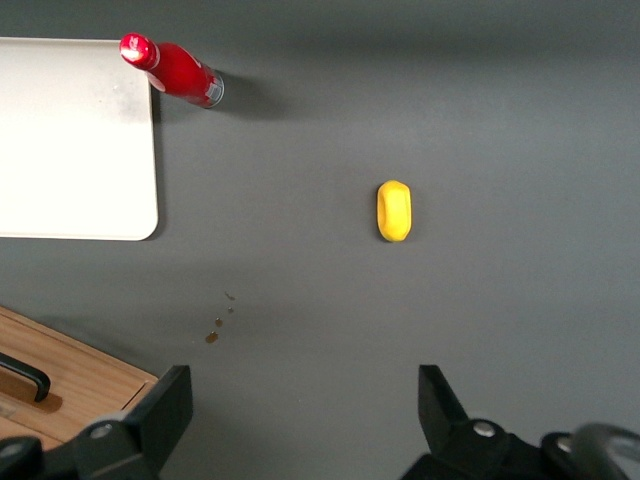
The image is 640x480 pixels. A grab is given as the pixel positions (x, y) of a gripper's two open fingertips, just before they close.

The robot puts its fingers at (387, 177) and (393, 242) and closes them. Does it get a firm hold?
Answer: Yes

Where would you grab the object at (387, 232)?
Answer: [[369, 211], [414, 210]]

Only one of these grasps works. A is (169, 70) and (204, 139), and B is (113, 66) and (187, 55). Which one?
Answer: B

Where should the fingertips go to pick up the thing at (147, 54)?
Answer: [[146, 87], [170, 40]]

